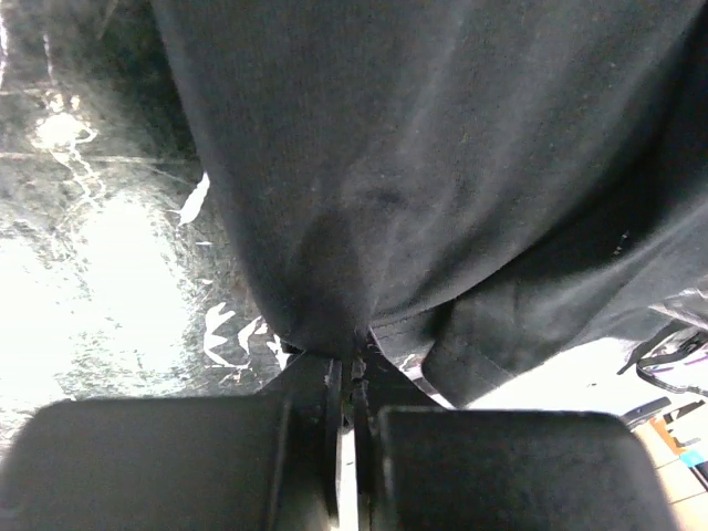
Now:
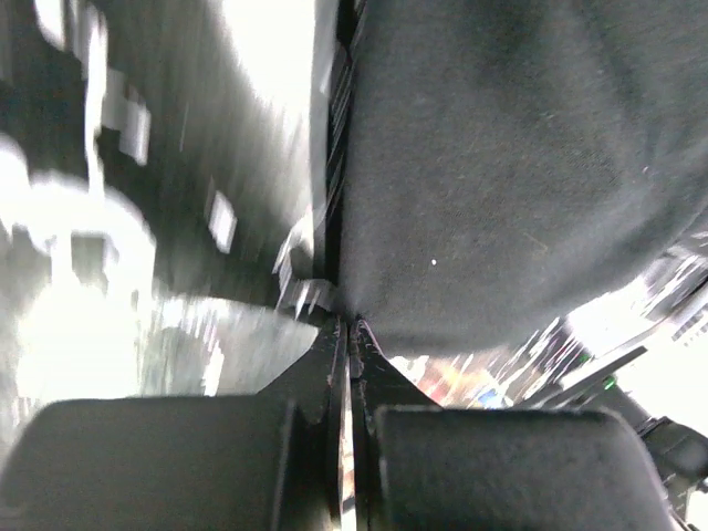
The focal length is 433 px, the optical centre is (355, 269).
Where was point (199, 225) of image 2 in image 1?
moved
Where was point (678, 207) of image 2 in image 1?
out of view
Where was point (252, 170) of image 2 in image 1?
moved
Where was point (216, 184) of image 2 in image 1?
moved
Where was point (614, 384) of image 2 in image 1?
out of view
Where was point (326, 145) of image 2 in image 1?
moved
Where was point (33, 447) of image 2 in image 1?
on the gripper
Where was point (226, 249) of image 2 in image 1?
moved
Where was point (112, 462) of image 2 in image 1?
on the gripper
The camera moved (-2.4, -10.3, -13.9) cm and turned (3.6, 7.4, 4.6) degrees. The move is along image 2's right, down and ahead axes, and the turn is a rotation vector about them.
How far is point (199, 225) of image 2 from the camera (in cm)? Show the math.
Same point in image 1: it moved, so can't triangulate
Depth ≈ 9.7 cm
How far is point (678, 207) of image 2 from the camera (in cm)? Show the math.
Same point in image 1: out of view, so can't triangulate
Depth ≈ 21.6 cm
